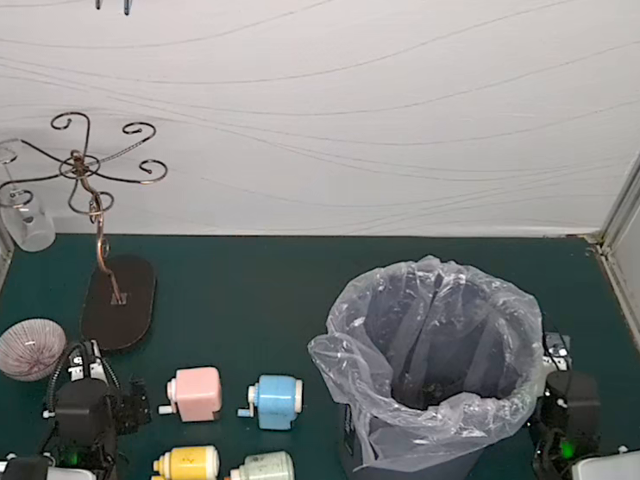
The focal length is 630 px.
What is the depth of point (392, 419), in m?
0.672
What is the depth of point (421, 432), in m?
0.679
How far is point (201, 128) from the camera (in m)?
1.084
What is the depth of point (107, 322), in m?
1.086
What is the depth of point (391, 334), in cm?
87.0
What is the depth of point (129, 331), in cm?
107.6
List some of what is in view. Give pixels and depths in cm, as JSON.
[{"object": "clear glass cup", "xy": [30, 224], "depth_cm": 100.4}, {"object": "pink patterned bowl", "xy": [26, 349], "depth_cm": 105.1}, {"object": "bronze mug tree stand", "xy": [120, 299], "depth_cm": 111.5}, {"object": "clear plastic bin liner", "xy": [425, 355], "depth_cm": 86.8}, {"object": "pink pencil sharpener", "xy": [194, 394], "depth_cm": 93.6}, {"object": "green mat", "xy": [294, 435], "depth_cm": 99.4}]
